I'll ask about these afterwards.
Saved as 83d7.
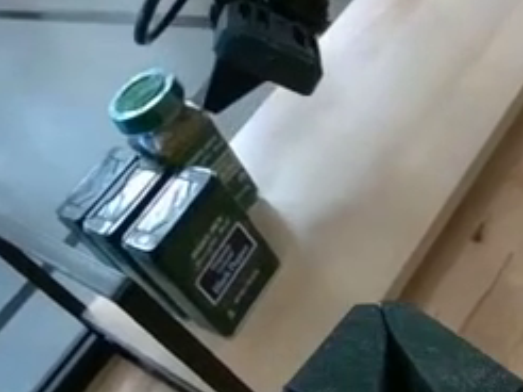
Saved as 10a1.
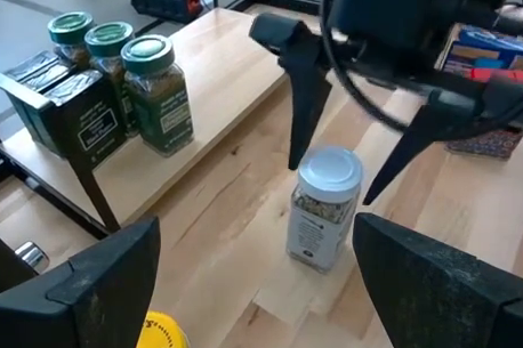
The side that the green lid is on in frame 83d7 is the left.
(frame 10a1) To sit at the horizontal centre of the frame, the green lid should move right.
